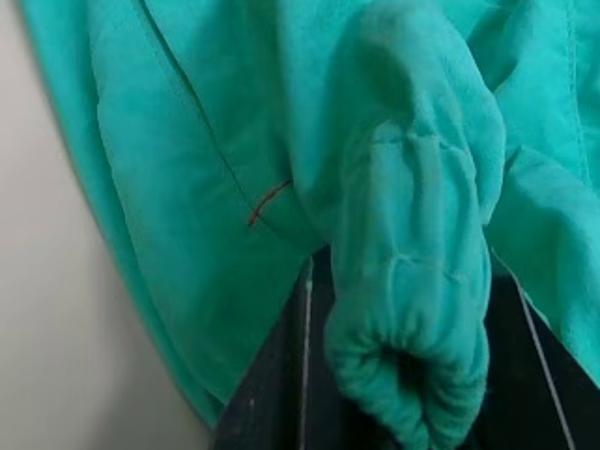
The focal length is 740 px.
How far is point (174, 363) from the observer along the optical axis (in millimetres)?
115

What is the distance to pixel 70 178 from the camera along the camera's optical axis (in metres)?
0.14

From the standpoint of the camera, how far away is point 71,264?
12.8 centimetres

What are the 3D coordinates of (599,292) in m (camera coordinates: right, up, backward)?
(0.040, -0.009, -0.096)

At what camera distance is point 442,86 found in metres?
0.08

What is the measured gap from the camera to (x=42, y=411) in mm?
114

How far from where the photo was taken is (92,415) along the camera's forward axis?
0.11 m

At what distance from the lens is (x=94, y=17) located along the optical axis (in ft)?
0.47

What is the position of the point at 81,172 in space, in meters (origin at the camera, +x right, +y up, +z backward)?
(-0.038, 0.009, -0.132)

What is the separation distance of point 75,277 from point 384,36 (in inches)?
2.68

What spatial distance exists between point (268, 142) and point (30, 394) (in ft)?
0.17

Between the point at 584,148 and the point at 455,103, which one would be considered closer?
the point at 455,103

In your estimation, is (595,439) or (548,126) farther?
(548,126)

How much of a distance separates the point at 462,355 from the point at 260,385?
0.02 metres

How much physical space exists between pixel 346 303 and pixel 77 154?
8.4 centimetres

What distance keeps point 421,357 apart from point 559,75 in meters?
0.11

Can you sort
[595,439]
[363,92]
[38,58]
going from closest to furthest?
[595,439], [363,92], [38,58]

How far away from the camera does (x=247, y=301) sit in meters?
0.11

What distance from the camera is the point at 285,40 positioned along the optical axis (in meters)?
0.11

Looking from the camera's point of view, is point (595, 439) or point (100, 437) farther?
point (100, 437)

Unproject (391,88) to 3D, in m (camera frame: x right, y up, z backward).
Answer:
(0.010, 0.015, -0.082)

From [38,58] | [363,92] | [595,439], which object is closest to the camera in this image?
[595,439]

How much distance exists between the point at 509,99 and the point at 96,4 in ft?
0.28
